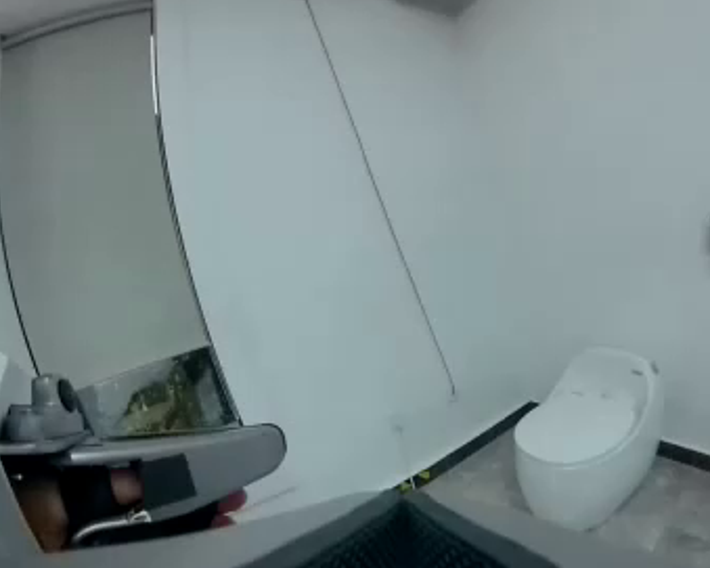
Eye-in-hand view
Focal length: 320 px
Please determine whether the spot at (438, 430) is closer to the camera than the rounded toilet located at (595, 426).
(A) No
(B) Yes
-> A
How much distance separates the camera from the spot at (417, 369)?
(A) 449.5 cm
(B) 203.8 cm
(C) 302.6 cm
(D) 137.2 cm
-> D
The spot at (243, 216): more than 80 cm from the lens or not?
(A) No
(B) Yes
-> B
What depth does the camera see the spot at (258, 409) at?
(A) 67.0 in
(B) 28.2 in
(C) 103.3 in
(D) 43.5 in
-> D
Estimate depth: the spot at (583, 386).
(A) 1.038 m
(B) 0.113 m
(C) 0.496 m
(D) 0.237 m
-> A
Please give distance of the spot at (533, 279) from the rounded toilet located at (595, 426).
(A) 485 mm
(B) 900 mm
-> B
